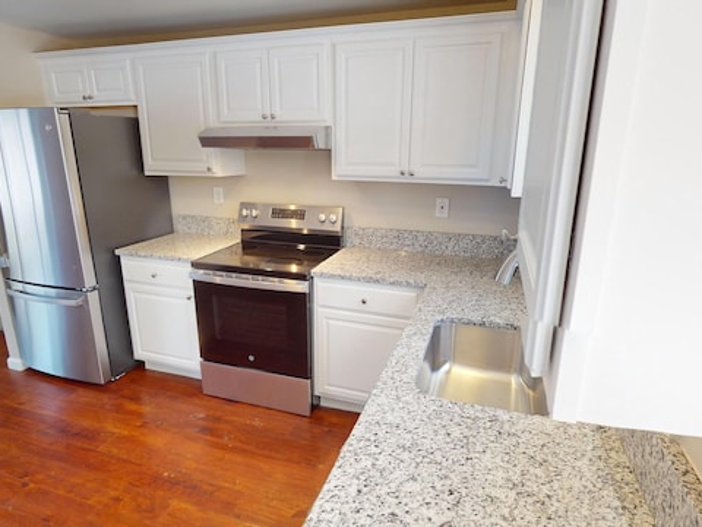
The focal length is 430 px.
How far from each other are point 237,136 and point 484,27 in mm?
1370

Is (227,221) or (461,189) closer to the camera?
(461,189)

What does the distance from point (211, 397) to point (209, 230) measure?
116 cm

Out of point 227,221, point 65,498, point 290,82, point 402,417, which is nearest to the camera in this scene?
point 402,417

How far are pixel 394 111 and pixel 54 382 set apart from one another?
108 inches

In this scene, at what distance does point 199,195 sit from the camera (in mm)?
3070

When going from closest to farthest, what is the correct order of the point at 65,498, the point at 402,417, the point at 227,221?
the point at 402,417 < the point at 65,498 < the point at 227,221

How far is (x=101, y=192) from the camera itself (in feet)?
8.47

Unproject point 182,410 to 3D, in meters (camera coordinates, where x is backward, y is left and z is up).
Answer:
(-2.53, 1.00, -0.87)

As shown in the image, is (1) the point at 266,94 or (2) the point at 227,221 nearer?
(1) the point at 266,94

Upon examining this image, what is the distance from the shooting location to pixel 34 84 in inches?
112

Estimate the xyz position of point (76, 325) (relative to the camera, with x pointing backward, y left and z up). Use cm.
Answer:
(-267, 171, -39)

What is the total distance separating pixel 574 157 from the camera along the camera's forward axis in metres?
0.30

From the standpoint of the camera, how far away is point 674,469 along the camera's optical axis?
2.22 feet

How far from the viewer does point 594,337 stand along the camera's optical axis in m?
0.32

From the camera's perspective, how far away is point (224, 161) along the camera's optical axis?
2.72 metres

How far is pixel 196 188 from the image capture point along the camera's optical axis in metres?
3.06

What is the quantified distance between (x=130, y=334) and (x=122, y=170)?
3.55ft

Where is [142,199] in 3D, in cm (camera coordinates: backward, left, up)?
(-288, 140, 43)

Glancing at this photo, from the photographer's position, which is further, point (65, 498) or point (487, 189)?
point (487, 189)

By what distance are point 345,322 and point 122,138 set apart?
182cm

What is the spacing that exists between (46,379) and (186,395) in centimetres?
104

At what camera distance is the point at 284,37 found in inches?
90.5
